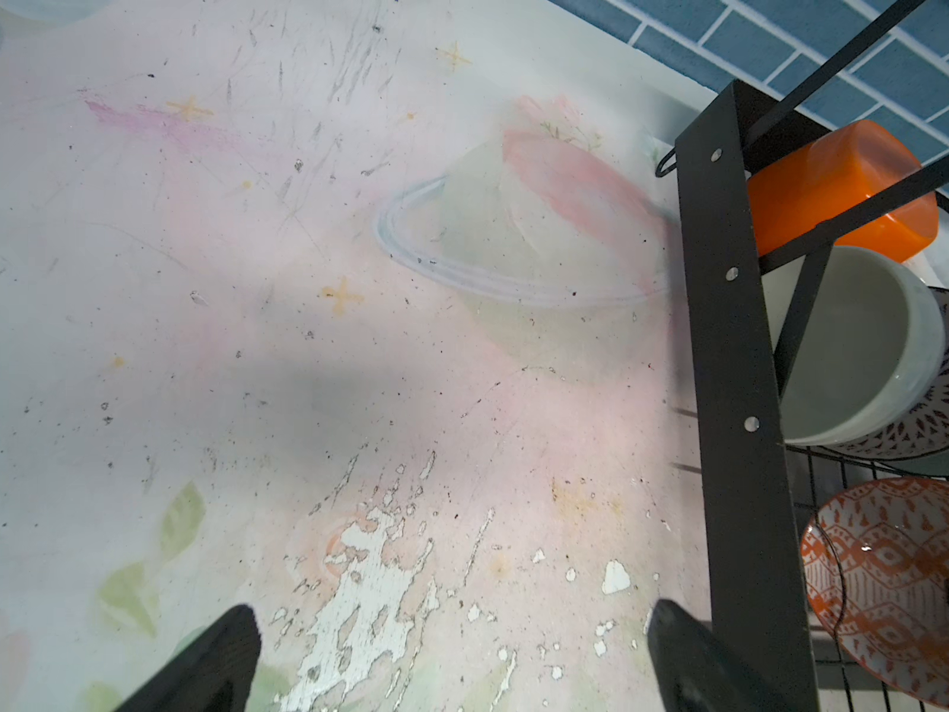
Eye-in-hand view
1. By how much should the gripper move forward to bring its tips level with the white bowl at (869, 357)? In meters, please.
0.133 metres.
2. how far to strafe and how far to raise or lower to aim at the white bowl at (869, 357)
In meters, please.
Right 0.224 metres / up 0.003 metres.
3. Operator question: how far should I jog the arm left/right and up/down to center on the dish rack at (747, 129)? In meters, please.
Right 0.223 metres / up 0.111 metres.
